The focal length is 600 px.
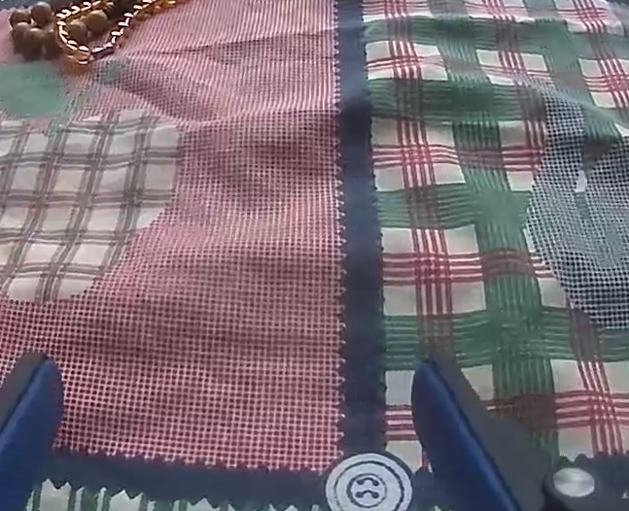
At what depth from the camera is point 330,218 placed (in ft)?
0.66

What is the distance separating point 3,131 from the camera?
23.0 cm

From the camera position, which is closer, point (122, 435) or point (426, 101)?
point (122, 435)

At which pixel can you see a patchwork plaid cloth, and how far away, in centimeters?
(438, 159), 21.5 centimeters

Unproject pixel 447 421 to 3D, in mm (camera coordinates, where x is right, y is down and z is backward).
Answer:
(23, 29, -100)

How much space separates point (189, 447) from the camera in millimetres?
163

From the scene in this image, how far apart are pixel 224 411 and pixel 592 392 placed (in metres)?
0.11

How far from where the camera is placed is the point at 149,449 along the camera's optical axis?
16.2 centimetres

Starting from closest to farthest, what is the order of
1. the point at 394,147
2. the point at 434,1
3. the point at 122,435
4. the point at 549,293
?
the point at 122,435 → the point at 549,293 → the point at 394,147 → the point at 434,1

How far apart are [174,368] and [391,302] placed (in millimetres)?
69

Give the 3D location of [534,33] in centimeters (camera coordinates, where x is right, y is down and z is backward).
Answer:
(10.6, -10.1, -25.6)

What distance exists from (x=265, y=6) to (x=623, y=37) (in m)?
0.18

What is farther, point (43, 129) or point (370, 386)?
point (43, 129)

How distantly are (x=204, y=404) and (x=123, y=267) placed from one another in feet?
0.17

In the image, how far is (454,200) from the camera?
0.672 ft

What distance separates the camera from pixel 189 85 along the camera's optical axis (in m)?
0.24

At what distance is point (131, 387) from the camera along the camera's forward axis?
170mm

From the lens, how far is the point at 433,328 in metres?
0.18
